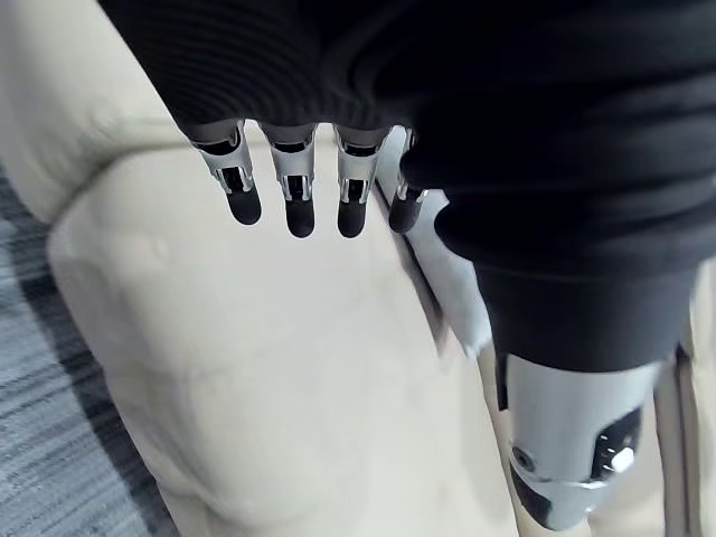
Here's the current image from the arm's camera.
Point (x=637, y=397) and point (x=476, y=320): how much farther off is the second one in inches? 21.2 in
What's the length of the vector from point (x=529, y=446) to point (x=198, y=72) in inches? 4.7 in
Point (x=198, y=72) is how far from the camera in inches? 2.9 in
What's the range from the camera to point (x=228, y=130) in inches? 4.3 in
